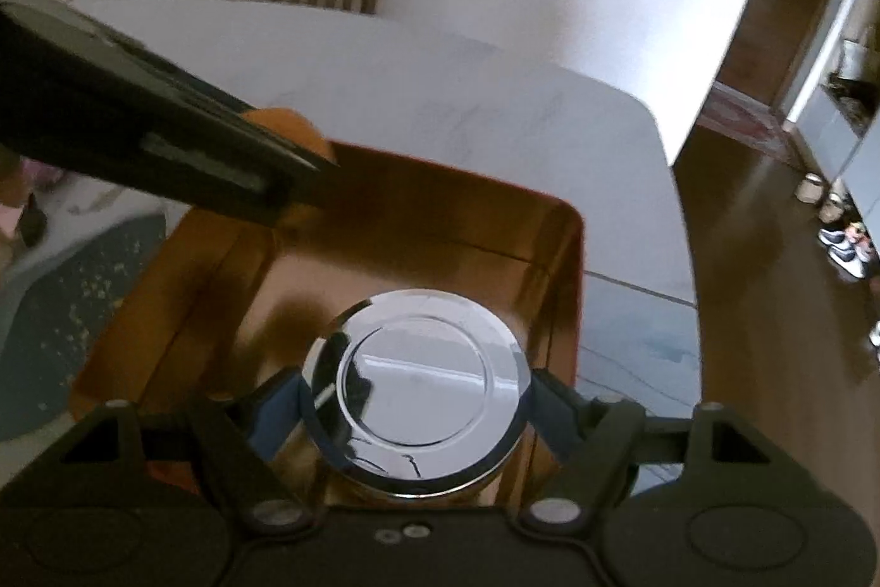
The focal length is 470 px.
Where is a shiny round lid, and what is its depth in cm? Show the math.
Position in the image: (419, 381)
Opposite edges: (314, 402), (529, 382)
Apparent span = sqrt((529 - 314)^2 + (402 - 382)^2) = 216 px
Real span: about 6.2 cm
Depth = focal length * real span / apparent span = 470 * 6.2 / 216 = 13.5 cm
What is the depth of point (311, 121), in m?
0.354
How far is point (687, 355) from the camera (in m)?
0.248
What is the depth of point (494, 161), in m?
0.342
